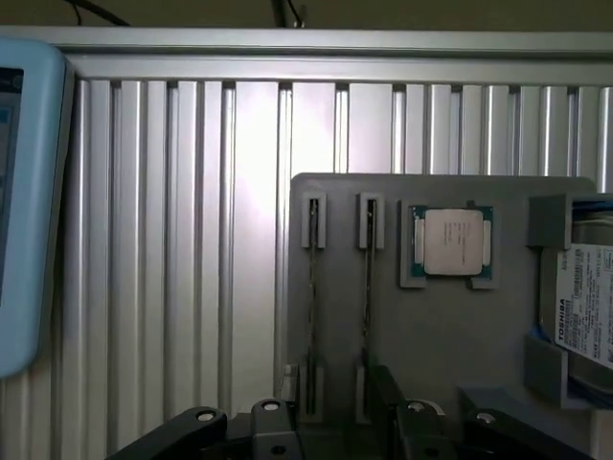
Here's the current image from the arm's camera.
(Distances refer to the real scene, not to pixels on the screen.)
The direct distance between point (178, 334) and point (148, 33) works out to 21cm.
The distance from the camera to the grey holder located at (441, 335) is 25cm.
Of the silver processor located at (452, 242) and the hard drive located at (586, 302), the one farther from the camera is the silver processor.
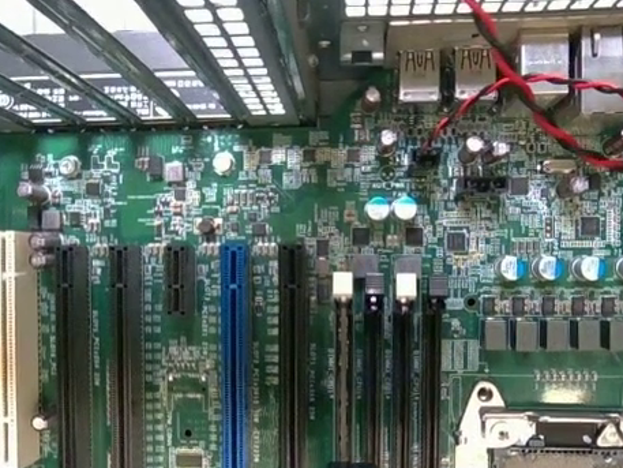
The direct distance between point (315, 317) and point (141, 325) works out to 7cm.
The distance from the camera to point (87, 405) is 19cm.
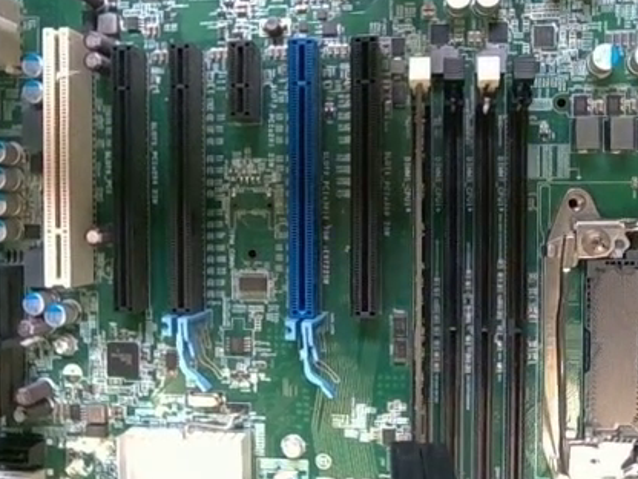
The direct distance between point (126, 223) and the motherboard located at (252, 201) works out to 4cm.
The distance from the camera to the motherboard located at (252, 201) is 21cm.
